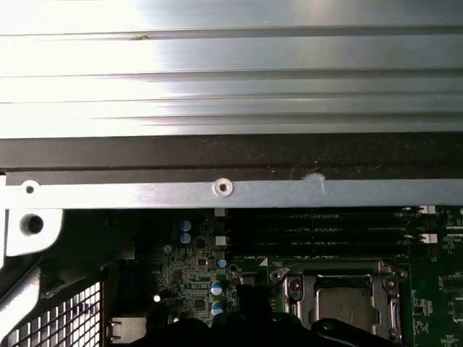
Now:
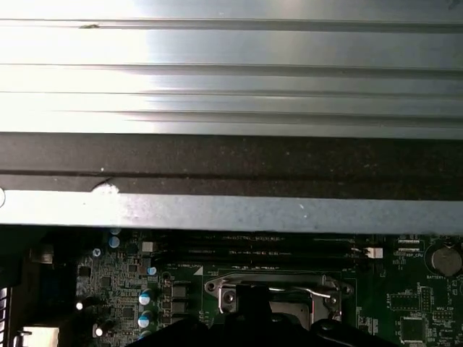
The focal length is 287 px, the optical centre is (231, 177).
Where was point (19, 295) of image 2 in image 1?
[107, 288]
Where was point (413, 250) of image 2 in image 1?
[460, 235]
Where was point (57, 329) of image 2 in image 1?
[144, 319]
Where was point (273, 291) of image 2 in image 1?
[335, 278]
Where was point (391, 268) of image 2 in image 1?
[441, 253]
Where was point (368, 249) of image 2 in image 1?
[423, 235]
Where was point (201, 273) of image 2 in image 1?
[266, 264]
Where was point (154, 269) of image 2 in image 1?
[224, 261]
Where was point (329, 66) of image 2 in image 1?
[369, 68]
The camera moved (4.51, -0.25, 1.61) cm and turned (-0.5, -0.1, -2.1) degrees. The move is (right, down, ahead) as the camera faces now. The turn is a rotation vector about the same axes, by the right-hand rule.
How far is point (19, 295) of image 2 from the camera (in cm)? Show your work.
Match in image 1: (107, 288)
Lens distortion: small
Corrected for the turn = (107, 288) rotated by (0.5, 0.1, 2.1) degrees = (104, 280)
Disparity in x = 104 − 19 = 85 px
Pixels from centre = 104 − 231 = -127 px
Depth = (focal length × move right − pixels from centre × move ahead) ÷ disparity = (287 × 4.51 − (-127) × 1.61) ÷ 85 = (1294.37 − (-204.47)) ÷ 85 = 1498.84 ÷ 85 = 17.6 cm
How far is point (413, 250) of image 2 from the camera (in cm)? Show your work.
Match in image 1: (460, 235)
Lens distortion: small
Corrected for the turn = (460, 235) rotated by (0.5, 0.1, 2.1) degrees = (458, 241)
Disparity in x = 458 − 413 = 45 px
Pixels from centre = 458 − 231 = 227 px
Depth = (focal length × move right − pixels from centre × move ahead) ÷ disparity = (287 × 4.51 − 227 × 1.61) ÷ 45 = (1294.37 − 365.47) ÷ 45 = 928.9 ÷ 45 = 20.6 cm
